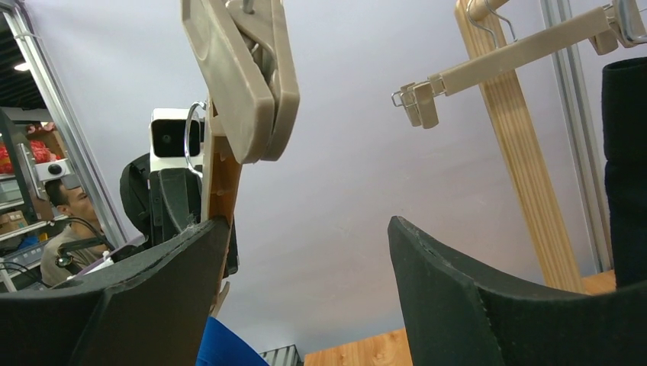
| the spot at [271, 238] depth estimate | 74.9 cm |
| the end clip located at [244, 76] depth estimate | 8.8 cm |
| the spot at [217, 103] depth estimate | 10.7 cm |
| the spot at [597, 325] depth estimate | 4.2 cm |
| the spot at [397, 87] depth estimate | 67.7 cm |
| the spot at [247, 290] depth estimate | 77.5 cm |
